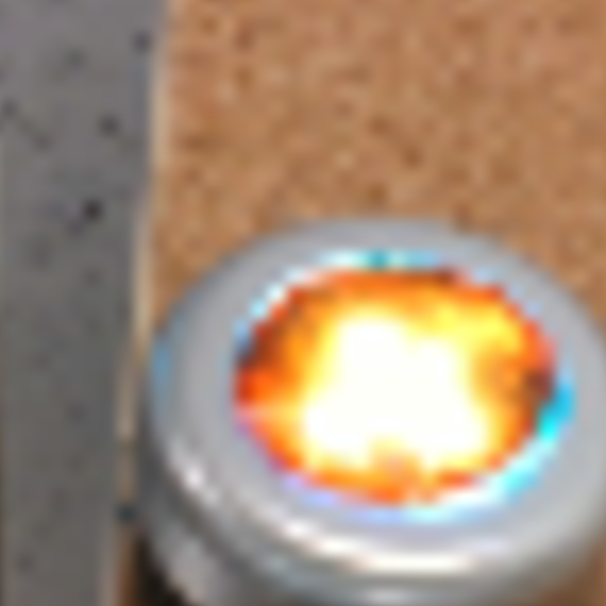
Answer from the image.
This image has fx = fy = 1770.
How far away does the spot at pixel (597, 92) sit from the point where this was shot?
a. 13.3 in b. 6.2 in
-> a
Depth check: which is nearer the camera, the spot at pixel (25, 446) or the spot at pixel (361, 210)?
a. the spot at pixel (361, 210) b. the spot at pixel (25, 446)
-> a
How far is the spot at pixel (513, 109) from me, looking through this camera?
a. 13.1 in b. 20.5 in c. 32.2 in d. 8.3 in
-> a
Can you see whether the spot at pixel (109, 227) or the spot at pixel (25, 496) is farther from the camera?
a. the spot at pixel (25, 496) b. the spot at pixel (109, 227)
-> a
What is the direct line distance between the spot at pixel (597, 92) and the spot at pixel (361, 210)?
a. 1.2 in b. 4.5 in c. 2.3 in d. 8.9 in
-> c
What's the distance from my viewpoint to the spot at pixel (563, 479)?
a. 6.4 in b. 9.0 in
-> b
